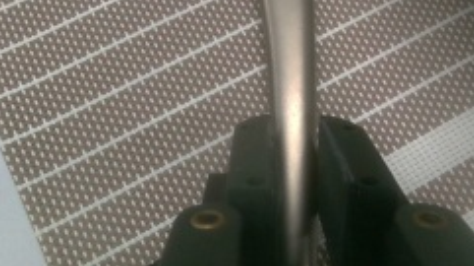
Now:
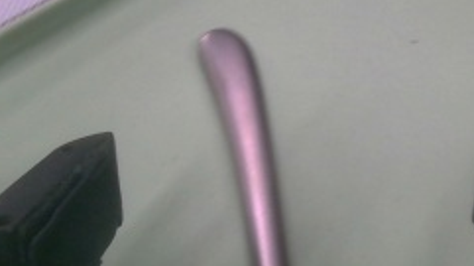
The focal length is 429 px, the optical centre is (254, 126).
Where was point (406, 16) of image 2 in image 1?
out of view
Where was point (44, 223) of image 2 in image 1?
on the gripper
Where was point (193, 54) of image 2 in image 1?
out of view
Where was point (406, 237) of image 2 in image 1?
out of view
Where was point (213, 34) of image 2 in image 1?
out of view
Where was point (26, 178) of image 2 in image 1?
on the gripper
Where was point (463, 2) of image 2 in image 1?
out of view
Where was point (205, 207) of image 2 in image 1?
out of view
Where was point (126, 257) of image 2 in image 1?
out of view
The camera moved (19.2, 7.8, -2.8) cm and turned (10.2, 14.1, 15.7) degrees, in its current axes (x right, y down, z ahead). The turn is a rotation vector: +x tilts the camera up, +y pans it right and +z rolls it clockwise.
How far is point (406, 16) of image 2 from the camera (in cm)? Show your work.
Match in image 1: out of view, so can't triangulate
Depth by eye ~ 18.1 cm
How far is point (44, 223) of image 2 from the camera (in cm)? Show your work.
Match in image 1: it moves with the camera, so can't triangulate
Depth by eye ~ 6.4 cm
